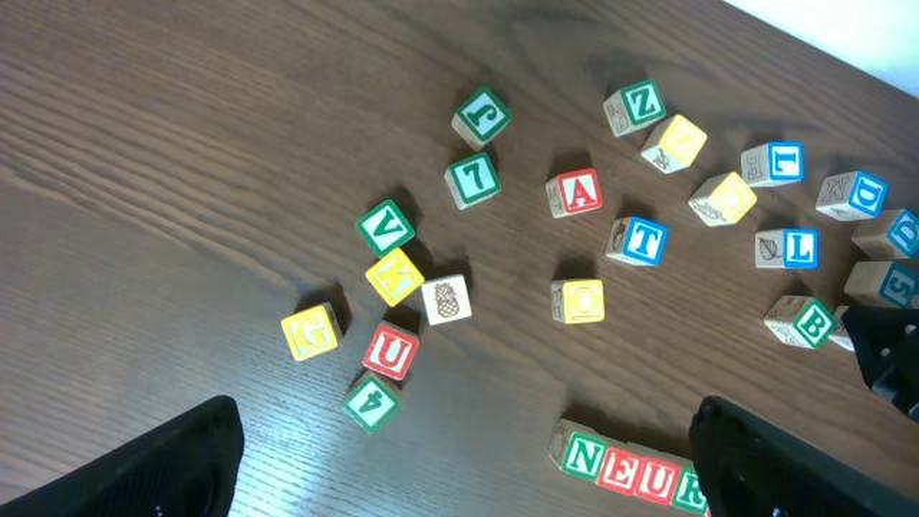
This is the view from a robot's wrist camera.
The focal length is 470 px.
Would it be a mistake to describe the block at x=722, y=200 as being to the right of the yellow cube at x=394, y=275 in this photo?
no
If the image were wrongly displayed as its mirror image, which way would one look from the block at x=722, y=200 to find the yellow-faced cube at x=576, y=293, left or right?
right
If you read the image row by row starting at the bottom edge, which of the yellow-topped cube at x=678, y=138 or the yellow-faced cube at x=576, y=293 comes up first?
the yellow-faced cube
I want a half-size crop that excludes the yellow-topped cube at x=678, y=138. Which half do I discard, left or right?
right
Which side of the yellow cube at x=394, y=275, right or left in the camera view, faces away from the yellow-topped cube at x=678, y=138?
left
